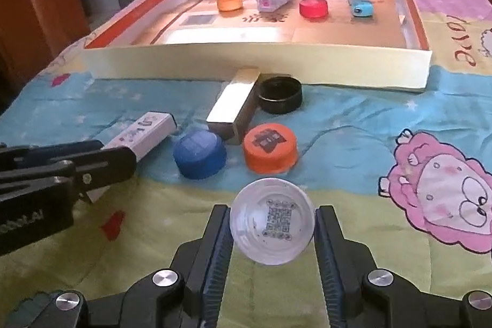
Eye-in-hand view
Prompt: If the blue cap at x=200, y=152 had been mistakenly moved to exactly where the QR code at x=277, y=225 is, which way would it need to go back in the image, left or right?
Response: Left.

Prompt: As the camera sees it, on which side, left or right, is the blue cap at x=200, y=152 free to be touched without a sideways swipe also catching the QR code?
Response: Left.

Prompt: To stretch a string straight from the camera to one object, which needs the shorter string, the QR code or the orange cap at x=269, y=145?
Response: The QR code.

